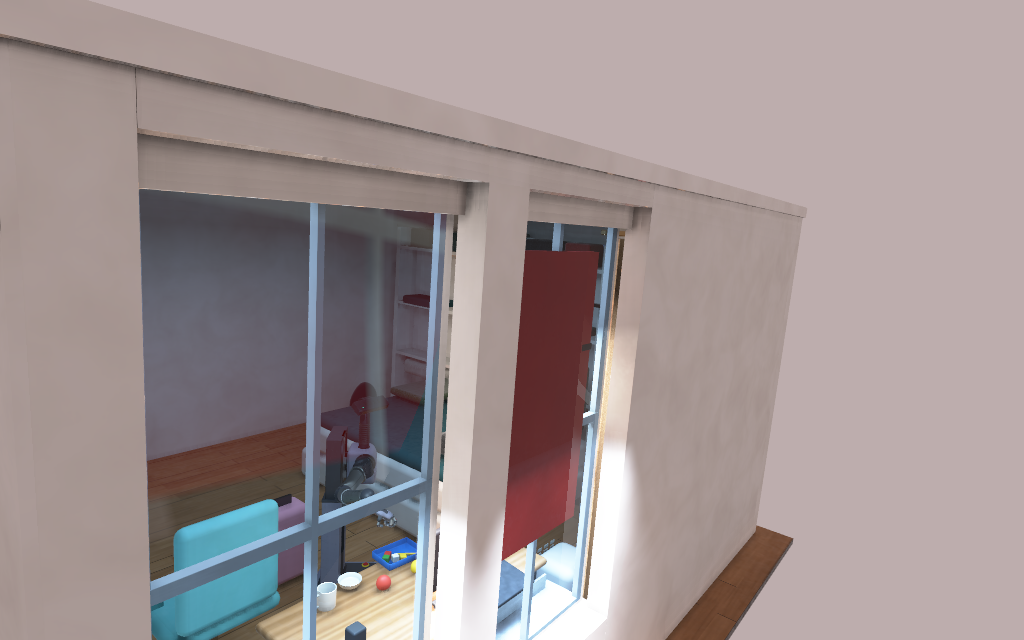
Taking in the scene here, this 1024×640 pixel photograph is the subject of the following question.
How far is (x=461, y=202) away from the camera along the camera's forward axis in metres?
1.788

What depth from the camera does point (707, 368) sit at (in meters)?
3.493

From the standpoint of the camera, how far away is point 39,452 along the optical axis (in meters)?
0.978

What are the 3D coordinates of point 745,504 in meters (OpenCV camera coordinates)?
(1.866, 1.474, 4.711)

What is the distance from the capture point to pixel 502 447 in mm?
2000

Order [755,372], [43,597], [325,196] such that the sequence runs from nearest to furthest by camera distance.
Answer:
[43,597], [325,196], [755,372]

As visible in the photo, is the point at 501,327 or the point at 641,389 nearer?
the point at 501,327

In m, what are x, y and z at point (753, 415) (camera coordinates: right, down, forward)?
(1.832, 0.725, 4.473)

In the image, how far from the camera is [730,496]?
4328mm

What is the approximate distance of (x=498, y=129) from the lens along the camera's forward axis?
1.703 metres

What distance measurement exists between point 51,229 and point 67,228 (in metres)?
0.021

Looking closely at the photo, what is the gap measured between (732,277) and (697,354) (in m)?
0.601

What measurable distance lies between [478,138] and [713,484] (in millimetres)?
3163

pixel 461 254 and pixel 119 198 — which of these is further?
pixel 461 254

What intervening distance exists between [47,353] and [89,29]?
52.1 centimetres

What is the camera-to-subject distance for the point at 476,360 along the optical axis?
72.02 inches

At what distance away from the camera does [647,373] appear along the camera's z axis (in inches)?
111.53

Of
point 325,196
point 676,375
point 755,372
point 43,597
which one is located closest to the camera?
point 43,597

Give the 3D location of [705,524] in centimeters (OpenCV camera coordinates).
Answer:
(129.8, 137.1, 395.4)

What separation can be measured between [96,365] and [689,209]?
100.60 inches

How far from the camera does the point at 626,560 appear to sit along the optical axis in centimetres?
299.4

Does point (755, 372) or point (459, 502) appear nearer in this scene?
point (459, 502)

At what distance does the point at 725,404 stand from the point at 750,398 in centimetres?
57.1
